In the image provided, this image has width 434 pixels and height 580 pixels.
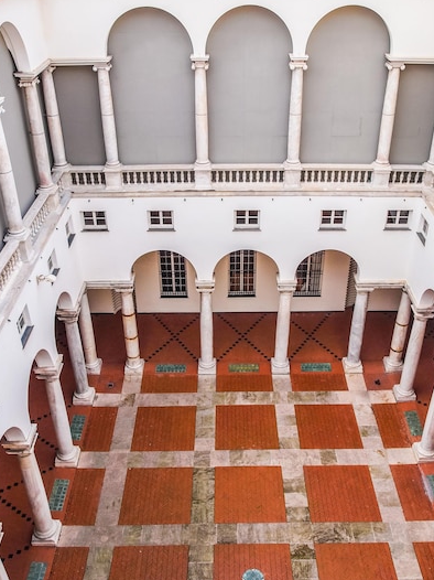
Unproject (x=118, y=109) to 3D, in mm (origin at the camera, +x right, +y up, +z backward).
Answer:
(-3675, 6716, -24241)

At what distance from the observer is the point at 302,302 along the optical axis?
32788mm

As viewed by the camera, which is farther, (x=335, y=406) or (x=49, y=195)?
(x=335, y=406)

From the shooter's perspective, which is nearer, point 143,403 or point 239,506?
point 239,506

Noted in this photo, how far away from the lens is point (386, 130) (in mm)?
23991

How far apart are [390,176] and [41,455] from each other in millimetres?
17371

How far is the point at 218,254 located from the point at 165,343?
6583 millimetres

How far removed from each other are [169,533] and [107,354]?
10.3 m

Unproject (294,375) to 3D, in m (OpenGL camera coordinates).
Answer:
(3.46, -3.80, -28.91)

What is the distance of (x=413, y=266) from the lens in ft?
84.8

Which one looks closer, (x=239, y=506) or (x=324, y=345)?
(x=239, y=506)

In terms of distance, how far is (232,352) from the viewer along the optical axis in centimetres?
3030

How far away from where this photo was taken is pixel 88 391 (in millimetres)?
27745

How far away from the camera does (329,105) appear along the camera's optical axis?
79.0ft

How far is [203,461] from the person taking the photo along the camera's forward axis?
24888mm

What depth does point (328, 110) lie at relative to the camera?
2420 centimetres

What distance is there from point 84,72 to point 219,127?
529 cm

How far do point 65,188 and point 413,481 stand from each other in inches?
671

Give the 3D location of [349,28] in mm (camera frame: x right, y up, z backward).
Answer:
(4660, 9183, -22685)

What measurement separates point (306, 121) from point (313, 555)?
50.4ft

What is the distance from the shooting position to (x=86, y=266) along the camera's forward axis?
2658 cm
